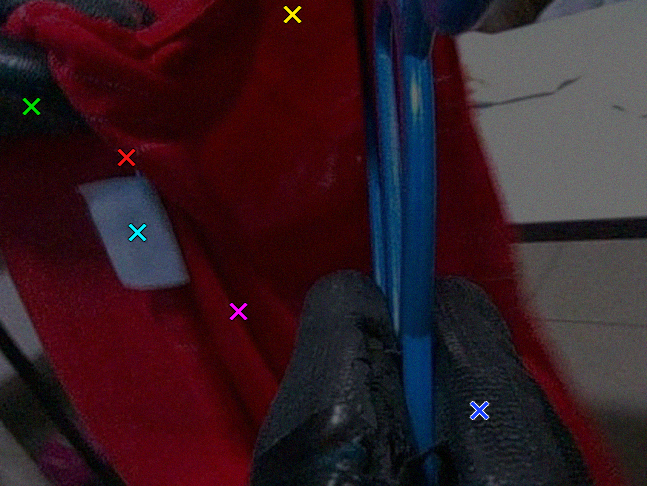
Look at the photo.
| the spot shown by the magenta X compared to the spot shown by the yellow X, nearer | the spot shown by the yellow X |
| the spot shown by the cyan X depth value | 148 millimeters |
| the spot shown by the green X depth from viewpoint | 124 millimeters |
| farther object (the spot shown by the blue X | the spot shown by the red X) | the spot shown by the red X |
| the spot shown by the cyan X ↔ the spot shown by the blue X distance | 105 millimeters |
